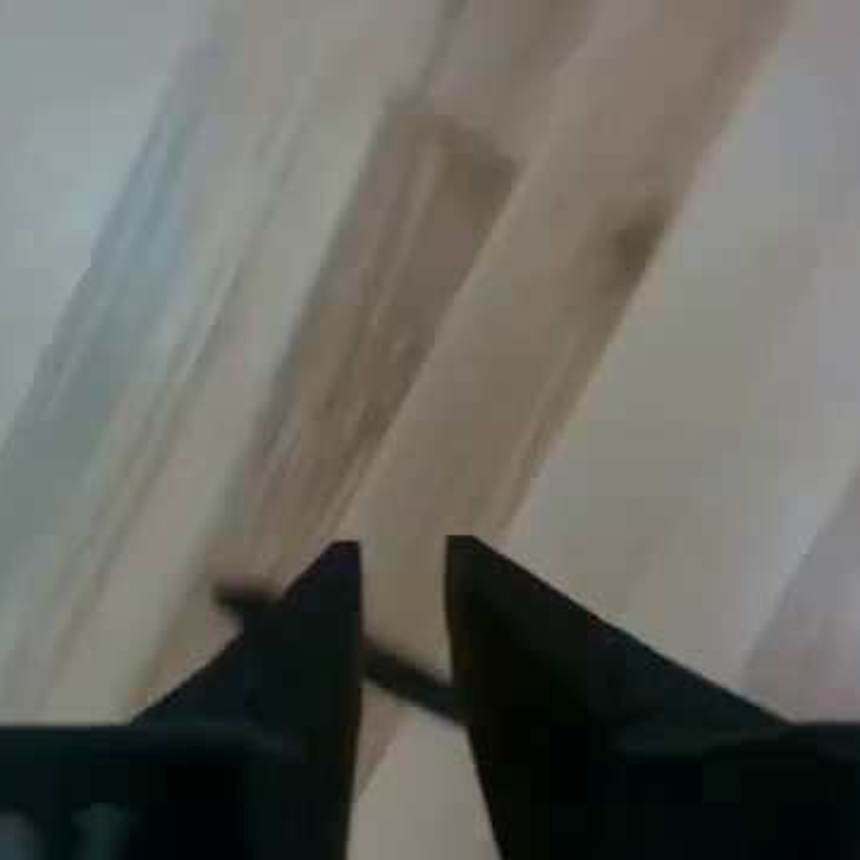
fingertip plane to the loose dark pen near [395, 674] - 3.4 in.
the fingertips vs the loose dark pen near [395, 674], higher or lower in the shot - Higher.
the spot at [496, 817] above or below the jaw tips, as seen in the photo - Below.
